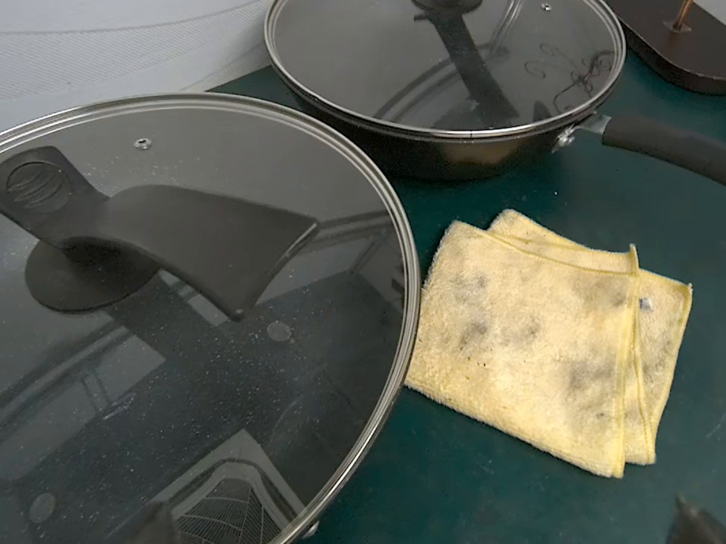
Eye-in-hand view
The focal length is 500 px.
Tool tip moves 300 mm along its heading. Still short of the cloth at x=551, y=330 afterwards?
no
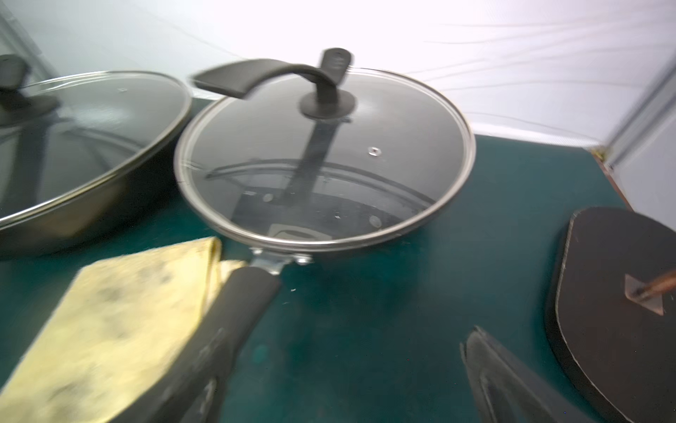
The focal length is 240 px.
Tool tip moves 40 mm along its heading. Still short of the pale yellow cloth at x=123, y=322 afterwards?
yes
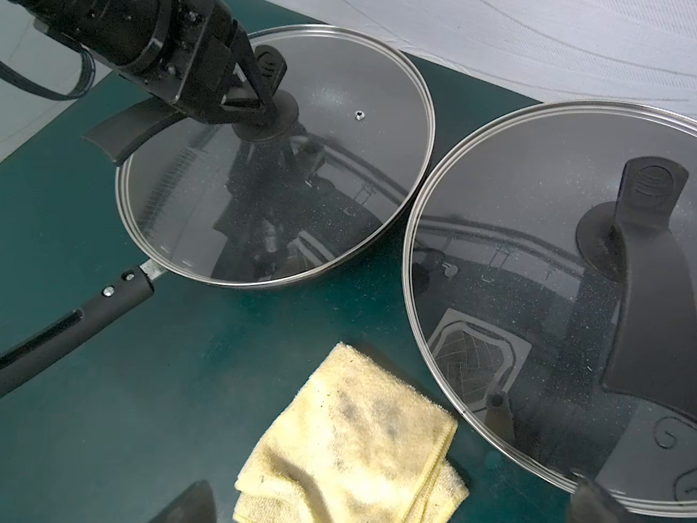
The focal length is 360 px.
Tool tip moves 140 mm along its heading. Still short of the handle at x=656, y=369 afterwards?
no
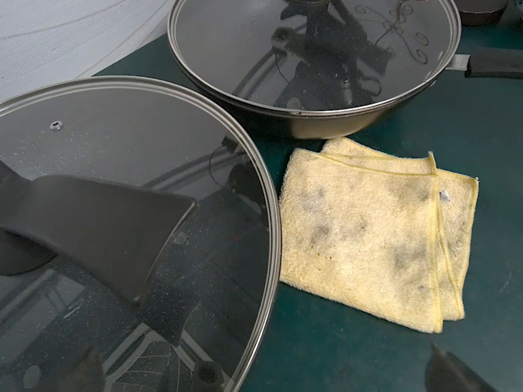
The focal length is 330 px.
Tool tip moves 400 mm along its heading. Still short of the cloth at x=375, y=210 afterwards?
no
